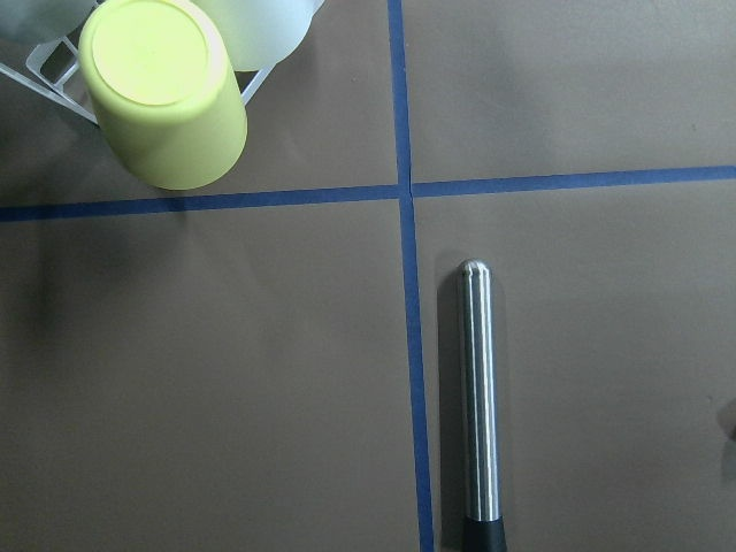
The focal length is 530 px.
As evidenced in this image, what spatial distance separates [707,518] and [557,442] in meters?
0.121

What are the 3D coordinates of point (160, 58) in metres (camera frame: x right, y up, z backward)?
(-0.082, 0.087, -0.211)

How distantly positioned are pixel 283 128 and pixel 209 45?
152mm

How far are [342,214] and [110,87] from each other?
18.4cm

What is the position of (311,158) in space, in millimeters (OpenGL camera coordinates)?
(-40, 83, -369)

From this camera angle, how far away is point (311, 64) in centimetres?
36.8

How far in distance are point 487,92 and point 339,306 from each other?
0.179 meters

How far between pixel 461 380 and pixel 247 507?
0.172m

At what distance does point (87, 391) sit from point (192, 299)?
3.78 inches

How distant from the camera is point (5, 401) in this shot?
0.366 metres

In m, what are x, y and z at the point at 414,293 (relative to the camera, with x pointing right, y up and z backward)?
(0.032, -0.010, -0.371)

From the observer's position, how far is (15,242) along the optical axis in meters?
0.366

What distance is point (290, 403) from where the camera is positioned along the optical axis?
0.370 meters

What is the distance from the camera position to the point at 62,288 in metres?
0.367

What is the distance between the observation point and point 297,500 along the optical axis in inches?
14.60

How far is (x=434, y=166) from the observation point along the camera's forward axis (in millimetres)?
370

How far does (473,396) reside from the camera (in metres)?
0.358

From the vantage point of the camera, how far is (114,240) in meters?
0.367
